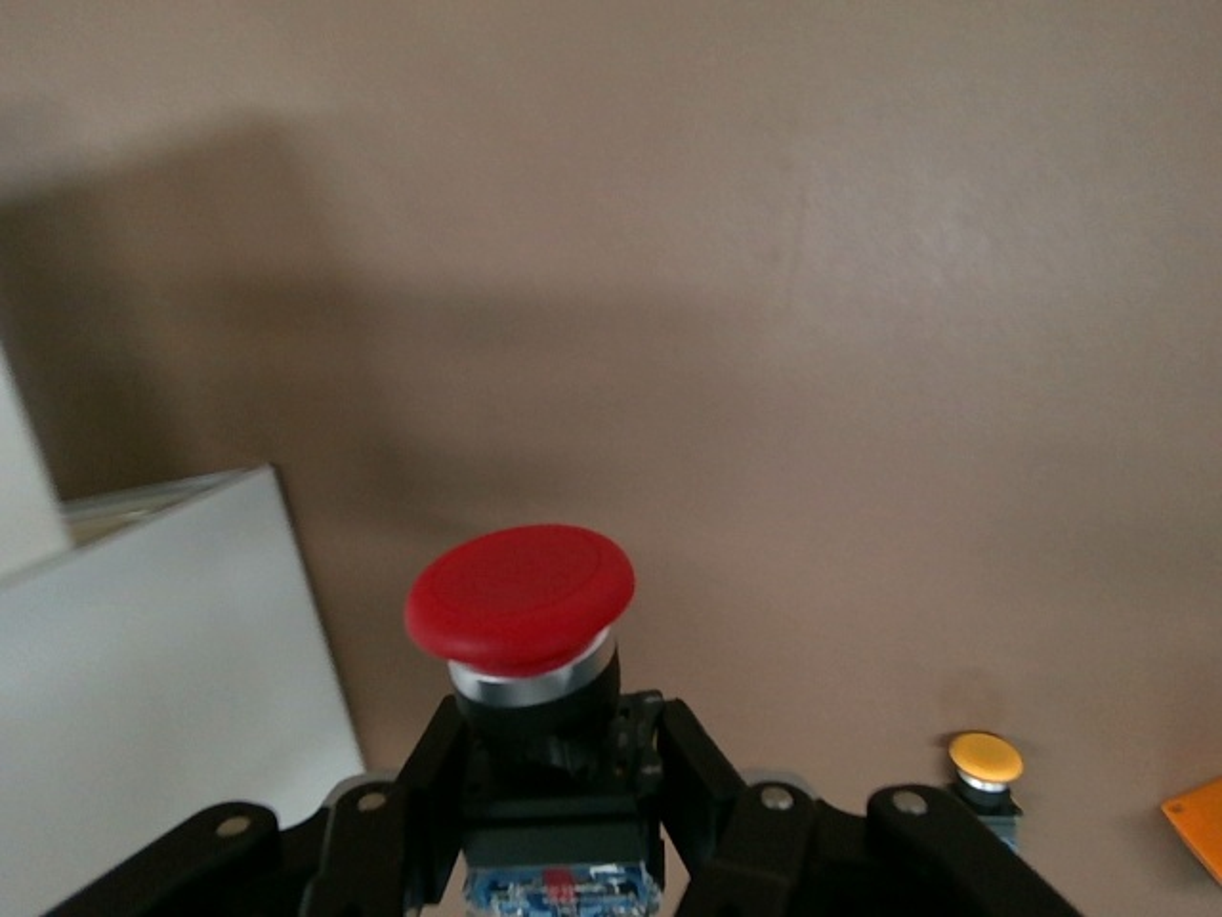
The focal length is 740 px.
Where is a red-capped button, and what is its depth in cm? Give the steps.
Location: (510, 602)
Opposite edges: (407, 601), (629, 601)
Size in the image = 629 - 407 = 222 px
True size: about 3.6 cm
Distance = focal length * true size / size in the image = 740 * 3.6 / 222 = 12.0 cm
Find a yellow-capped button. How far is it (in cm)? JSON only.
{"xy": [986, 759], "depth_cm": 43.4}
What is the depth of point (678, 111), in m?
0.39
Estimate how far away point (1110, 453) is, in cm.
40.4
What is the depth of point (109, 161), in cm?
43.0
